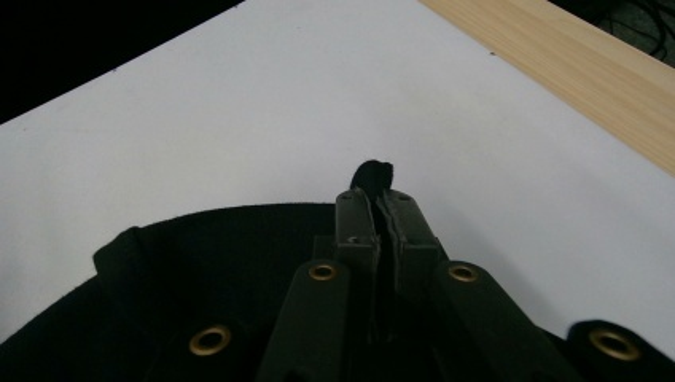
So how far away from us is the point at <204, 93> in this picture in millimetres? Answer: about 280 mm
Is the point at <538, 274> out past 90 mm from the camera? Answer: yes
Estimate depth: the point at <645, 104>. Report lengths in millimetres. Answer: about 236 mm
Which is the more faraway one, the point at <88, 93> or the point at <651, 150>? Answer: the point at <88, 93>
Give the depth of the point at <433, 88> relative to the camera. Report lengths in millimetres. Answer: about 244 mm
